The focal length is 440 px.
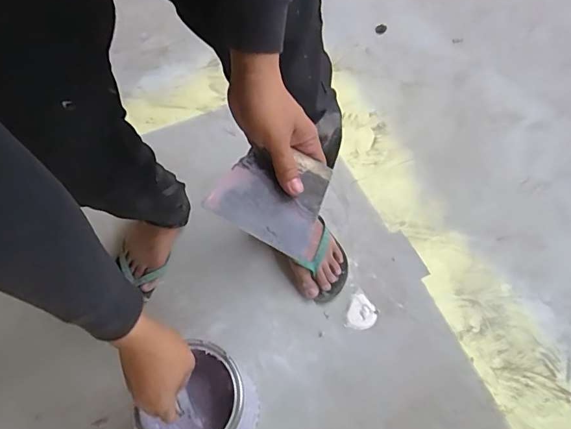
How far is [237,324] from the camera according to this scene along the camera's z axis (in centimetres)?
87.4

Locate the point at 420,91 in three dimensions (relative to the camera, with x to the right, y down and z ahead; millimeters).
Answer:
(338, -312, 1103)

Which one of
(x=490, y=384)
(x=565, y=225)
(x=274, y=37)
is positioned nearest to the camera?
(x=274, y=37)

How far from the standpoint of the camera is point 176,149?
1.020m

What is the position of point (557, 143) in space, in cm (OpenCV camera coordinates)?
(59.2, -15.5, 96.6)

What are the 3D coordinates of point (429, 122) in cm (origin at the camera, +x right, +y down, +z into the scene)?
(35.0, -22.5, 106.8)

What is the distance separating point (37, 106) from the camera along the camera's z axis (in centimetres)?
46.9

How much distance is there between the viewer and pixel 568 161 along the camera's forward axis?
0.942 metres

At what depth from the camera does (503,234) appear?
2.960ft

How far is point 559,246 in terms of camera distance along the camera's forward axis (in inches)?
34.07

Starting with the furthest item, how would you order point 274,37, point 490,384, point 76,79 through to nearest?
point 490,384 > point 76,79 > point 274,37

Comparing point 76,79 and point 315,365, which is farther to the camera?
point 315,365

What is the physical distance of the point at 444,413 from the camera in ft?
2.551

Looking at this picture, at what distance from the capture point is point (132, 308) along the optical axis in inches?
18.57

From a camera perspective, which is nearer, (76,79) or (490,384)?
(76,79)

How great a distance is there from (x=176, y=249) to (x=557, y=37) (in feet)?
3.609

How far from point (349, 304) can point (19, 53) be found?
686 millimetres

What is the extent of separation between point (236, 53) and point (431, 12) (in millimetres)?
1004

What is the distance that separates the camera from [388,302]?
34.23 inches

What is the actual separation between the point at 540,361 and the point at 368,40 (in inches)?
34.75

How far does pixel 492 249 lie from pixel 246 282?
500 mm

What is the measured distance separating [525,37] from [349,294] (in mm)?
843

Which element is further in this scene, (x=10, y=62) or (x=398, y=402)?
(x=398, y=402)
